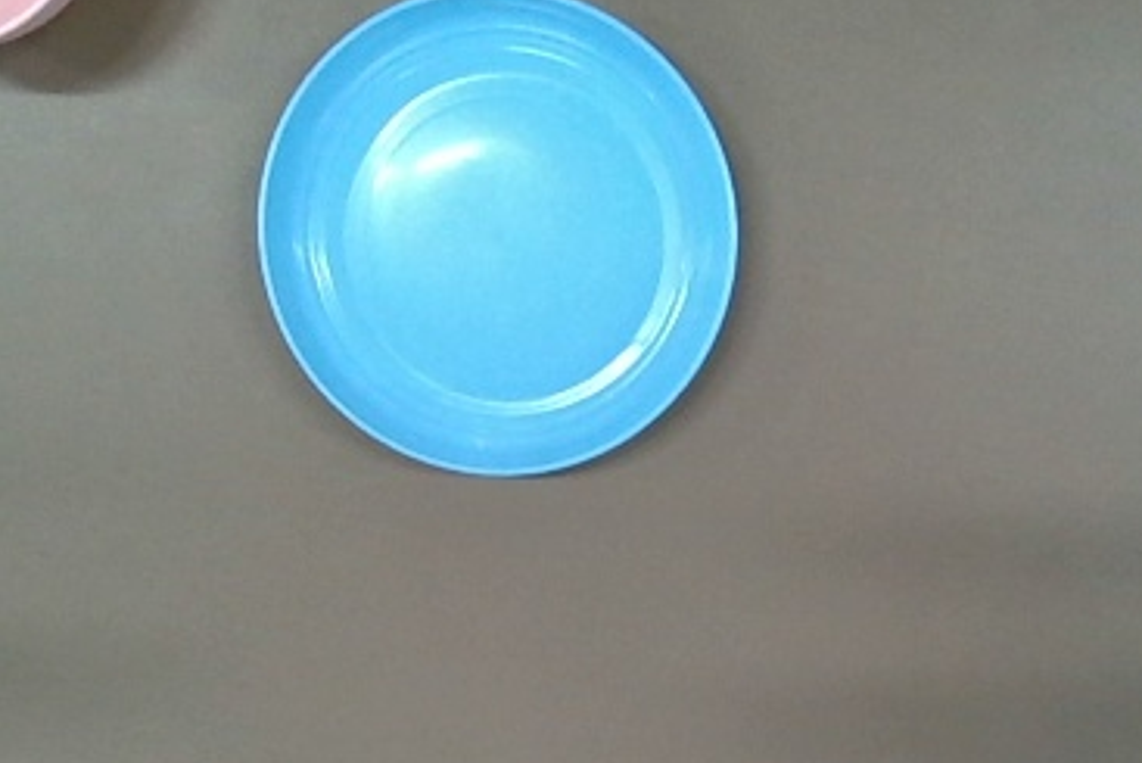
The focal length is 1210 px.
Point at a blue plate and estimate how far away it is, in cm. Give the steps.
Position in the image: (499, 216)
Edges: (259, 230), (735, 230)
Size in the image = 735 − 259 = 476 px
True size ≈ 20.0 cm
Depth = focal length × true size ÷ size in the image = 1210 × 20.0 ÷ 476 = 50.8 cm
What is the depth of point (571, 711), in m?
0.574
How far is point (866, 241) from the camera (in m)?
0.528
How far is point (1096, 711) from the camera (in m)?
0.579
